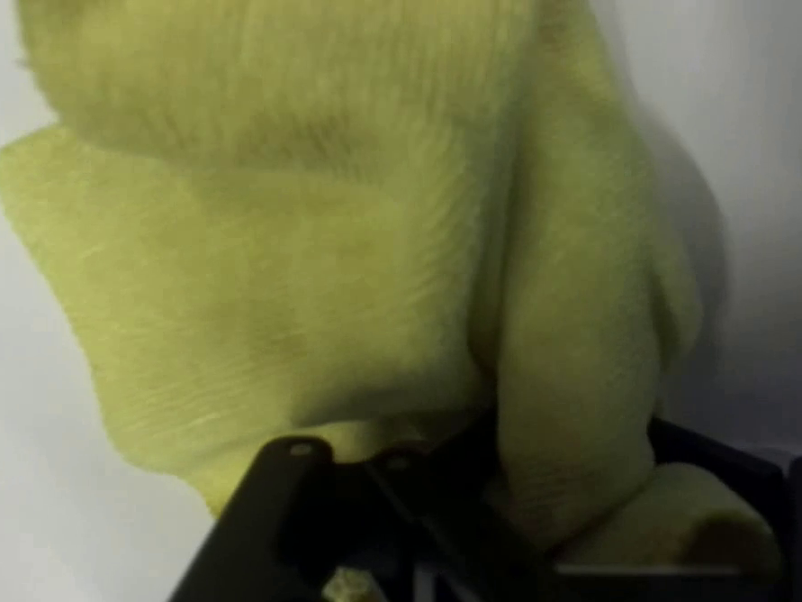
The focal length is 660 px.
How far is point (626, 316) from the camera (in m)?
0.12
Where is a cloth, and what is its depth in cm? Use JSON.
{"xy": [354, 246], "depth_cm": 12.7}
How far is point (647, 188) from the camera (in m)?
0.12
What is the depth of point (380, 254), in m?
0.12
